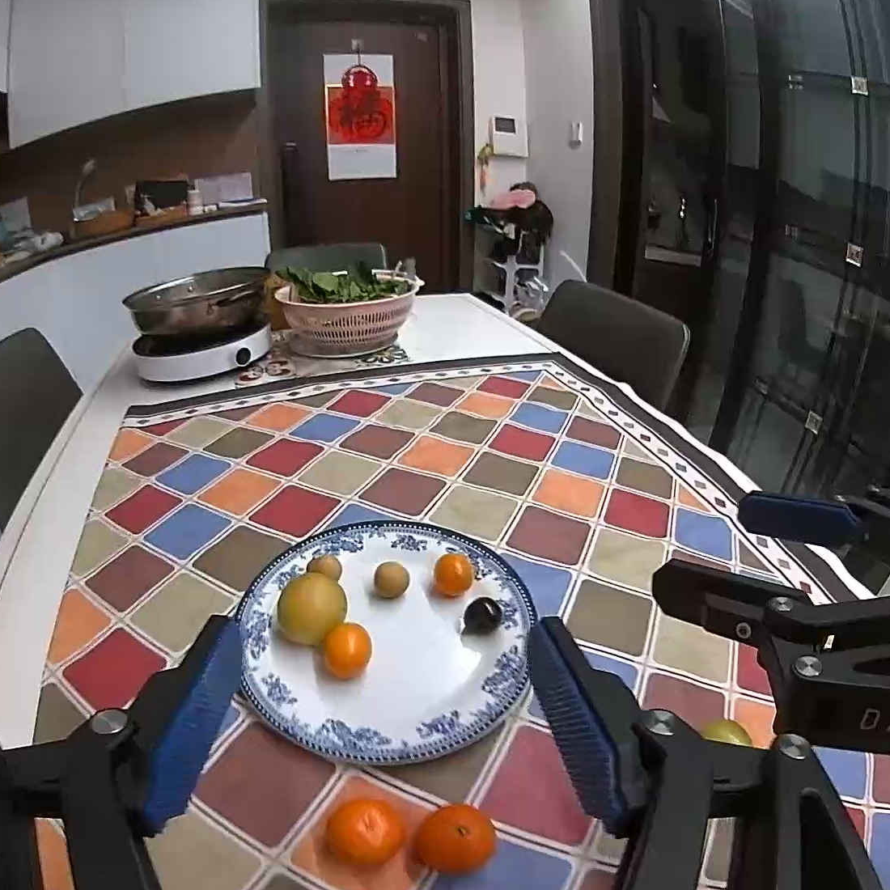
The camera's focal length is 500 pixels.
> Switching this landscape shot to portrait by rotating it 90 degrees to the right, is the shiny orange fruit at 455,842 below or above the smooth yellow fruit at 311,604?
below
> To push the smooth yellow fruit at 311,604 aside, should the gripper travel along the right or left part of the frame?
left
> In a Cartesian frame with y pointing up over the image, would subtracting the y of the shiny orange fruit at 455,842 from the y of the smooth yellow fruit at 311,604 give a negative or positive number?
positive
